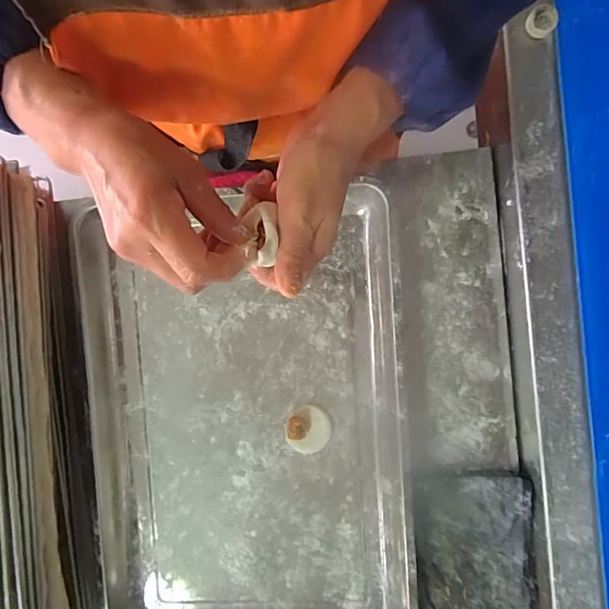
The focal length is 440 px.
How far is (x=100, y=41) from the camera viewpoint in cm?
26.5

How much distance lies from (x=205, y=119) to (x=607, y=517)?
0.573 m

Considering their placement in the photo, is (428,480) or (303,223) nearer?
(303,223)

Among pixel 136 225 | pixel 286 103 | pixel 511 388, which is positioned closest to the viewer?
pixel 136 225

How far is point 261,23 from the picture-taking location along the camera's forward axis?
24.9 centimetres

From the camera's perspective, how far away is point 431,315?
0.559 metres

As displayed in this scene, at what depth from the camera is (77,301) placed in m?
0.532

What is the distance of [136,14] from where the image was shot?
25.1 centimetres

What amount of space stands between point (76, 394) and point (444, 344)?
494 mm

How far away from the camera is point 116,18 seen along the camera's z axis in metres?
0.253

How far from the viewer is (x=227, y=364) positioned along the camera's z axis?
572 millimetres

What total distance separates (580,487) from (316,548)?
319 millimetres

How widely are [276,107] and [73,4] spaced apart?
14.1 centimetres

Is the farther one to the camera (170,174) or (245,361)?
(245,361)

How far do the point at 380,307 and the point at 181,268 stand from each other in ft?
1.083

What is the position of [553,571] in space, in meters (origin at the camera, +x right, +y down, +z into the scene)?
(0.286, 0.308, 0.512)

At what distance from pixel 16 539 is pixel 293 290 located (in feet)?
1.410

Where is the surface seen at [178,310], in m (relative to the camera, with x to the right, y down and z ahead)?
(-0.166, 0.009, 0.572)

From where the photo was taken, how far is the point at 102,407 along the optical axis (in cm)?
54.8

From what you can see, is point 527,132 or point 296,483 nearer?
point 527,132

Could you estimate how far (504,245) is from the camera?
54.6cm

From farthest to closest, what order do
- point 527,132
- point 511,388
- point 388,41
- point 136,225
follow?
point 511,388 → point 527,132 → point 388,41 → point 136,225

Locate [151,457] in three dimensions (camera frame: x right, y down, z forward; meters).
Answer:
(-0.205, 0.204, 0.577)
